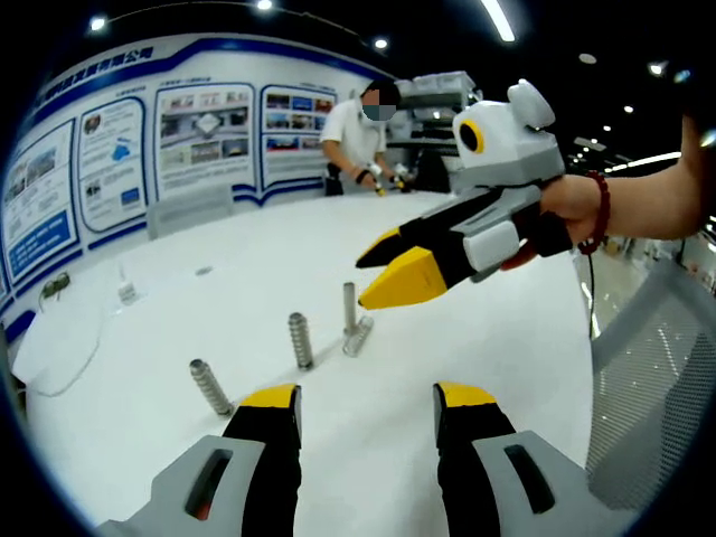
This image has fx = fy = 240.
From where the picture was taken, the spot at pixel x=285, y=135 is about 2019mm away.
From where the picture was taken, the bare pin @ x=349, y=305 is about 233mm away.
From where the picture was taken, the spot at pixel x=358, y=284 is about 352mm away.
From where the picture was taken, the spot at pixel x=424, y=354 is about 219mm away.
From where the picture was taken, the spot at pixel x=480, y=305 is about 293mm away.
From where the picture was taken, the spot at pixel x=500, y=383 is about 175mm away.
